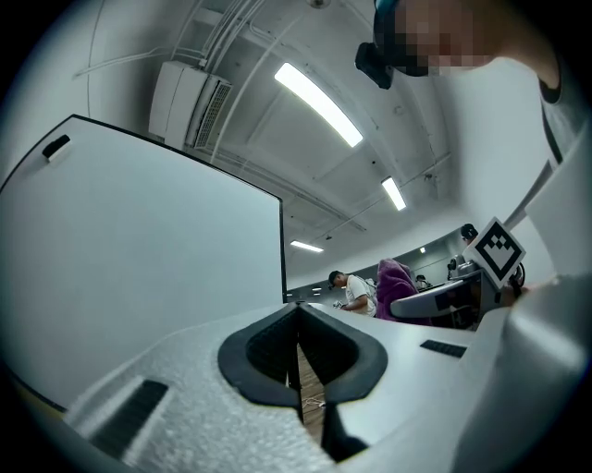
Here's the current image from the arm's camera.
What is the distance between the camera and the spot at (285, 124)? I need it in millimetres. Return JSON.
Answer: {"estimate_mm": 1763}
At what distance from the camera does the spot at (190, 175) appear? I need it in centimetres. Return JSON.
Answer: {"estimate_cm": 42.3}
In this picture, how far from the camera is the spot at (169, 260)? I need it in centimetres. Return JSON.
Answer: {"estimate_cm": 29.2}
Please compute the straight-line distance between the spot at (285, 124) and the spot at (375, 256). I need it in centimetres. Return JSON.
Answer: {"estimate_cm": 419.6}
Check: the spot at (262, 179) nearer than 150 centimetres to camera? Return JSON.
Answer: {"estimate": false}
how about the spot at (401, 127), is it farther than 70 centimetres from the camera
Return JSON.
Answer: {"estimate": true}
